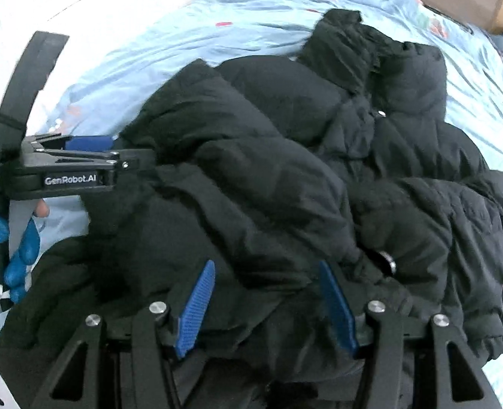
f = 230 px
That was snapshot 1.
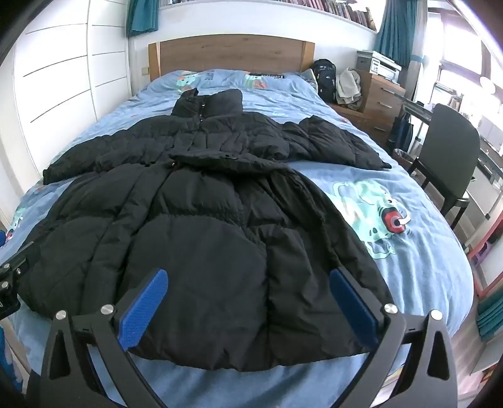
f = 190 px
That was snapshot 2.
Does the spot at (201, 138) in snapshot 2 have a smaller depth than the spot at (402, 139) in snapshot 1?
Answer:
Nope.
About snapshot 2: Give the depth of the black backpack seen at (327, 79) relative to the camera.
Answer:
About 1.378 metres.
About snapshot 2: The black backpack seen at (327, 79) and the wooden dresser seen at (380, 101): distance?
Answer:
About 0.576 metres.
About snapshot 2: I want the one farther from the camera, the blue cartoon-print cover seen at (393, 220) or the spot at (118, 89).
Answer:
The spot at (118, 89).
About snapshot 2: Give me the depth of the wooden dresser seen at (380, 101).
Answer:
About 1.310 metres.
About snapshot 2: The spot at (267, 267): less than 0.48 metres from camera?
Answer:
Yep.
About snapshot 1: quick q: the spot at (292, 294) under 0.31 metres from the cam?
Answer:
Yep.
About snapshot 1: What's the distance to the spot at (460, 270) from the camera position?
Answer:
About 0.118 metres.
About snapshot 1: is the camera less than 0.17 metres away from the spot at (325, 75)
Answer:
Nope.
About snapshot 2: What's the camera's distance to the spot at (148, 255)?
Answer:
About 0.204 metres.
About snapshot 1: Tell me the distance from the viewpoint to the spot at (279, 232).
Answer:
About 0.144 metres.
